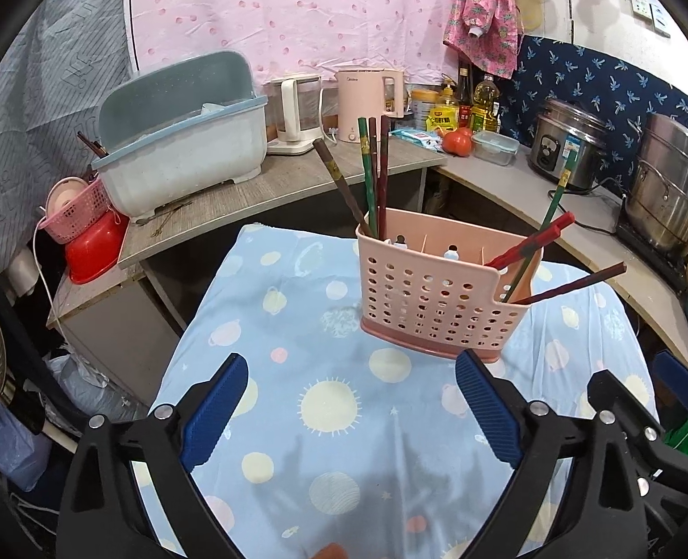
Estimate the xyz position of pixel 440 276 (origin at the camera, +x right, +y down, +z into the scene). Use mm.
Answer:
(86, -2, 234)

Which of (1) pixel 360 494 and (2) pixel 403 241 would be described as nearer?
(1) pixel 360 494

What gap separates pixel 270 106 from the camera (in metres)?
0.672

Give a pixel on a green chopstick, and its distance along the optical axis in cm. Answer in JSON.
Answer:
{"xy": [367, 177], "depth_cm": 26.3}

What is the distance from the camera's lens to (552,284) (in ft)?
1.140

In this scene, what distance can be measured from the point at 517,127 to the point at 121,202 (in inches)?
56.07

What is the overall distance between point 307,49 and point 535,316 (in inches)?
35.09

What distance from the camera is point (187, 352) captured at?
1.038 feet

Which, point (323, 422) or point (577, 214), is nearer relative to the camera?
point (323, 422)

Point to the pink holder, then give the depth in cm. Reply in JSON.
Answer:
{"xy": [439, 297], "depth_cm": 25.2}

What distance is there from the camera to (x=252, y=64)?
54.7 cm

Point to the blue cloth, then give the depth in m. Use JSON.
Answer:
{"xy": [331, 454], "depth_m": 0.234}

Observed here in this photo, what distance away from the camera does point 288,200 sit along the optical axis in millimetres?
508

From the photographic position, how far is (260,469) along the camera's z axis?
219 mm

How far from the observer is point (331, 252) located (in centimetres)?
42.6

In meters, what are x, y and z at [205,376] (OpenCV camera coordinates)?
(-0.171, 0.120, 0.294)

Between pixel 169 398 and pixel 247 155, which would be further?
pixel 247 155

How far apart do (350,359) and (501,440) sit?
0.847 feet

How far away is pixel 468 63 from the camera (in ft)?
2.560

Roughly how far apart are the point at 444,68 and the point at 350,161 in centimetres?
73.7
